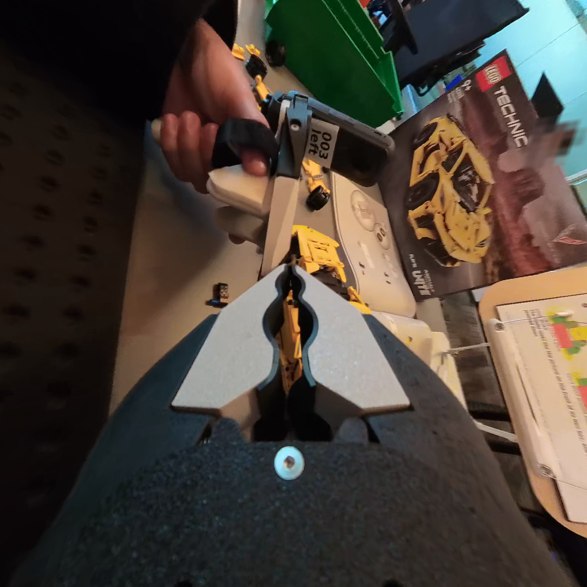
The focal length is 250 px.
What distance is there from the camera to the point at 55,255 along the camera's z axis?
0.15 meters

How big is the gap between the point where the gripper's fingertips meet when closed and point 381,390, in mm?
98

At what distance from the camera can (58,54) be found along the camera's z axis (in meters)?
0.18

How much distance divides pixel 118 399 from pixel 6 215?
0.13 m

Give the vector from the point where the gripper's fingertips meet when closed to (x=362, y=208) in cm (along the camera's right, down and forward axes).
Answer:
(13.5, -15.2, 32.9)

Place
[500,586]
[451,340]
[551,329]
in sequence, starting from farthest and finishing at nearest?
[451,340]
[551,329]
[500,586]

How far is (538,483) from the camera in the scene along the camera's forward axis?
33.2 centimetres

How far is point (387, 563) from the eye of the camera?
0.04 metres

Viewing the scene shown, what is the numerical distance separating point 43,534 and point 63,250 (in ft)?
0.49

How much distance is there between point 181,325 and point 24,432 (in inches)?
4.05

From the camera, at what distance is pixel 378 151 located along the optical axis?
0.21m

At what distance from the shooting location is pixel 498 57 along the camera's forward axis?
0.43 metres

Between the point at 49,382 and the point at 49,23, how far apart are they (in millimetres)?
235

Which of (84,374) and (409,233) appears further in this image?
(409,233)

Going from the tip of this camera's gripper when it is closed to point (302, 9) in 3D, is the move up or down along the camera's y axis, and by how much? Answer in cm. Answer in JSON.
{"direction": "up", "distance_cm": 40.7}

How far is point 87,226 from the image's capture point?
0.544ft

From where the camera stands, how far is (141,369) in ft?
0.59

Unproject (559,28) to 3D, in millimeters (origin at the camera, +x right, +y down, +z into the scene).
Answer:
(3353, -3349, 3110)

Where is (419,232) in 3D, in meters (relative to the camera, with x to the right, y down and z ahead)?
(0.264, -0.128, 0.518)

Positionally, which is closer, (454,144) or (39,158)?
(39,158)

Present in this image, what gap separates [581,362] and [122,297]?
557 mm

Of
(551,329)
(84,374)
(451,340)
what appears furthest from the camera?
(451,340)

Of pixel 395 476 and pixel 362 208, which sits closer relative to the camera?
pixel 395 476

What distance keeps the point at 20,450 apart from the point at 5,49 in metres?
0.25

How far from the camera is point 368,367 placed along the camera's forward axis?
0.243ft

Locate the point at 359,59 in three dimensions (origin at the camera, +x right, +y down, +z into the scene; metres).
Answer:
(0.113, -0.399, 0.419)

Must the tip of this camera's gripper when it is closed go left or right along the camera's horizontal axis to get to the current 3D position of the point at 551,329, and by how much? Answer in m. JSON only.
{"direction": "right", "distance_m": 0.383}
